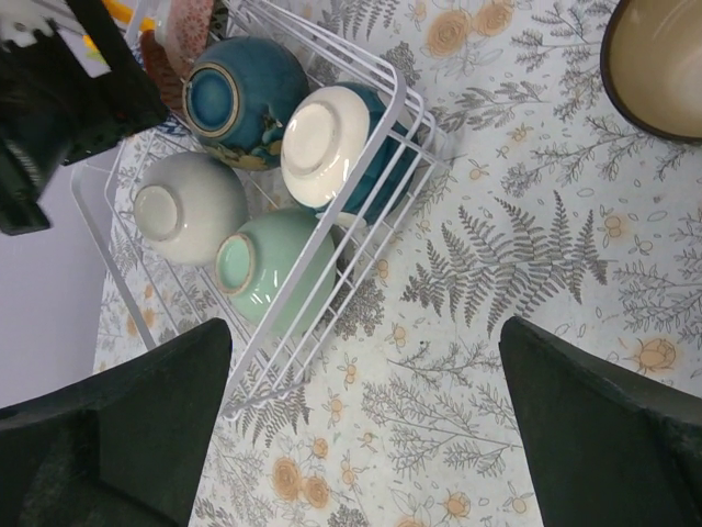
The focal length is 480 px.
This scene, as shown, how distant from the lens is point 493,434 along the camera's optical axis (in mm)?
328

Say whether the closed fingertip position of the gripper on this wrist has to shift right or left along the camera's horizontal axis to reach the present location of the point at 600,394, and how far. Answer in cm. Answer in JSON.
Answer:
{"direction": "right", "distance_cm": 4.1}

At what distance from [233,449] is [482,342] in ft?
1.031

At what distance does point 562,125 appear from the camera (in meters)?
0.321

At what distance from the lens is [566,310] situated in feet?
1.003

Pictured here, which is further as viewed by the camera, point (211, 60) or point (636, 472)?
point (211, 60)

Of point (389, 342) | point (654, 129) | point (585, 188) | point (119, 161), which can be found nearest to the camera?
point (654, 129)

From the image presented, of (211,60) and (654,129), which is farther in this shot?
(211,60)

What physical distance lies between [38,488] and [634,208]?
317 millimetres

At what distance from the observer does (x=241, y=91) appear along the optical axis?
0.395 metres

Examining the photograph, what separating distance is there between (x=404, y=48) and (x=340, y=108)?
0.124 m

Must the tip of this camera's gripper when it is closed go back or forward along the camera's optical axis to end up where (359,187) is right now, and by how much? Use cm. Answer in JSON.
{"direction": "forward", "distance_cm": 19.4}

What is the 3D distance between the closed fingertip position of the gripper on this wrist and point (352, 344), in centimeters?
27.6

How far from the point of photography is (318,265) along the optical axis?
399 mm

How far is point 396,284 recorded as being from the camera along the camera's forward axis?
0.396 metres

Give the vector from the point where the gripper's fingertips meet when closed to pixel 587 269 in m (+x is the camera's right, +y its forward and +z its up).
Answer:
(0.148, 0.151, 0.016)

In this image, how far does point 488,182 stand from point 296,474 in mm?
317

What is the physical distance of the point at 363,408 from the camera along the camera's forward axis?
1.327 feet

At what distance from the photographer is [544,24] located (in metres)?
0.337

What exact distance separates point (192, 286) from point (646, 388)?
1.877 ft

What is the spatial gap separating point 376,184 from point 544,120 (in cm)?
12.9

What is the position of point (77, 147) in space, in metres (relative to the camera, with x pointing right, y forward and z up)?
(-0.209, 0.368, 0.088)

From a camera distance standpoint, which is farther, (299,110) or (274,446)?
(274,446)

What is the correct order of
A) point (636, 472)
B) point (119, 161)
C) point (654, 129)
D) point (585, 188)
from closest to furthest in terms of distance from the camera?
1. point (636, 472)
2. point (654, 129)
3. point (585, 188)
4. point (119, 161)

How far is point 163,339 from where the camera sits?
2.070ft

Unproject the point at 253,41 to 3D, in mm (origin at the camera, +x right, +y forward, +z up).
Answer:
(-85, 421, 195)

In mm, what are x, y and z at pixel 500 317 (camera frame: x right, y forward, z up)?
(107, 334, -39)
